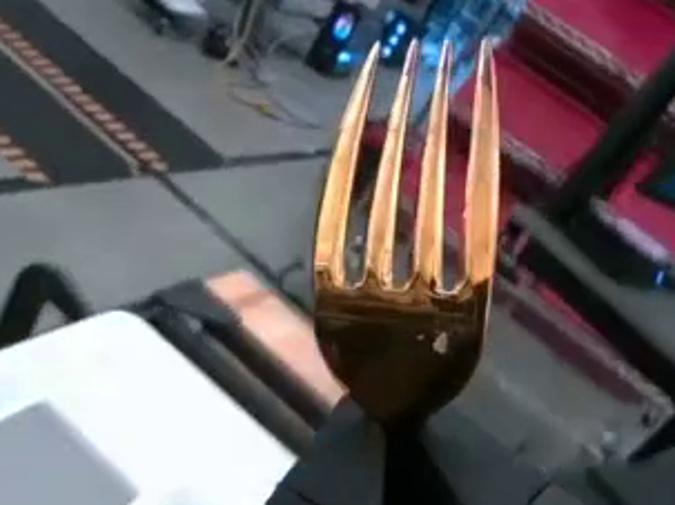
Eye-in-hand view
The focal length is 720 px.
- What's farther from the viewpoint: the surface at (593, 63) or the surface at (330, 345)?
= surface at (593, 63)
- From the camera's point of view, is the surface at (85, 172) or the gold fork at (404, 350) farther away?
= surface at (85, 172)
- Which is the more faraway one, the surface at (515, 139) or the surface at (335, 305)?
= surface at (515, 139)
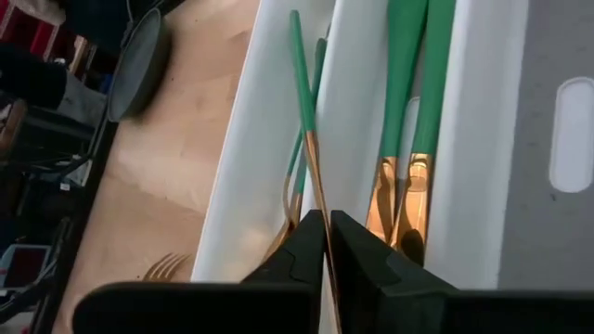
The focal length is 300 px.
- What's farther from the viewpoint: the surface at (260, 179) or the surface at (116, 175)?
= surface at (116, 175)
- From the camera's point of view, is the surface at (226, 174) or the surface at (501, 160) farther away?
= surface at (226, 174)
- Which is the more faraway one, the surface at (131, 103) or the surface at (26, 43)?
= surface at (26, 43)
